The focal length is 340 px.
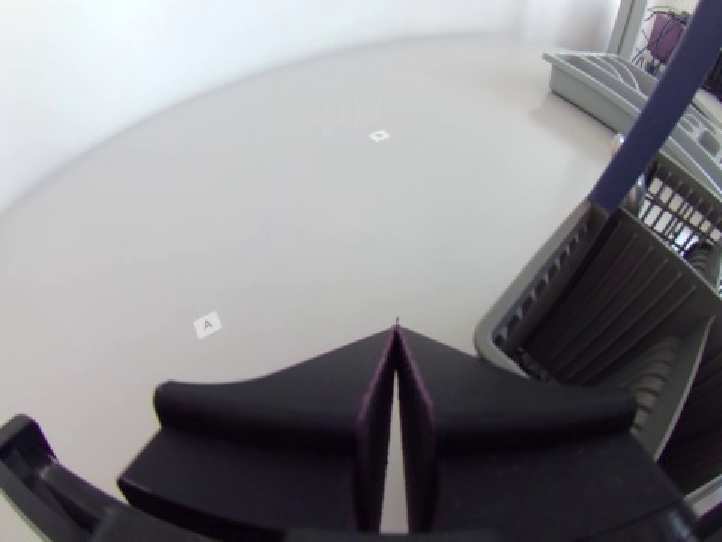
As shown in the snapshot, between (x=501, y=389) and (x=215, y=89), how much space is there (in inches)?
20.63

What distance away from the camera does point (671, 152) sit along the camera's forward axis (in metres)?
0.262

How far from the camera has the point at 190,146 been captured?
328 mm

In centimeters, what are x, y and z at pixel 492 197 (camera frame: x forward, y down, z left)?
(25.9, -5.9, -10.7)

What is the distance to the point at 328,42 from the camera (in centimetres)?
47.2

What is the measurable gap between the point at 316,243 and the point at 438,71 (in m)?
0.354

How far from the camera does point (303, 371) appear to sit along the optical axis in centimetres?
6.4

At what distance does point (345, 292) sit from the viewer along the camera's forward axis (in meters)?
0.214

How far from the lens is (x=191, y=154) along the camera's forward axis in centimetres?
31.9

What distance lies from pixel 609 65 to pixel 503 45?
0.232m

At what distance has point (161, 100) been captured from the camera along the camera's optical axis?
1.288 feet

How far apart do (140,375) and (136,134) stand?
0.348 metres

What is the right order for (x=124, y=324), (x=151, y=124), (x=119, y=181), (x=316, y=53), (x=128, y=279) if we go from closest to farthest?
1. (x=124, y=324)
2. (x=128, y=279)
3. (x=119, y=181)
4. (x=151, y=124)
5. (x=316, y=53)

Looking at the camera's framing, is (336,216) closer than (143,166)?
Yes

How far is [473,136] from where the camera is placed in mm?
316

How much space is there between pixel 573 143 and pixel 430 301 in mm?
276

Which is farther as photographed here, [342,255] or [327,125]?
[327,125]

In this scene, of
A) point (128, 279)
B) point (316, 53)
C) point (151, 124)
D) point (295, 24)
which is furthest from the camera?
point (316, 53)

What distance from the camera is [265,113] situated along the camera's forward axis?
0.359m

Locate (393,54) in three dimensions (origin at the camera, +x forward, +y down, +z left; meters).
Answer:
(0.469, -0.346, -0.045)

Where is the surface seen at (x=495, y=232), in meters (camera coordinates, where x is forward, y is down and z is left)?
(0.238, -0.028, -0.100)

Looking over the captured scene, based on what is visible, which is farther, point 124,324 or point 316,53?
point 316,53

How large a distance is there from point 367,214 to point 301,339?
0.354 feet
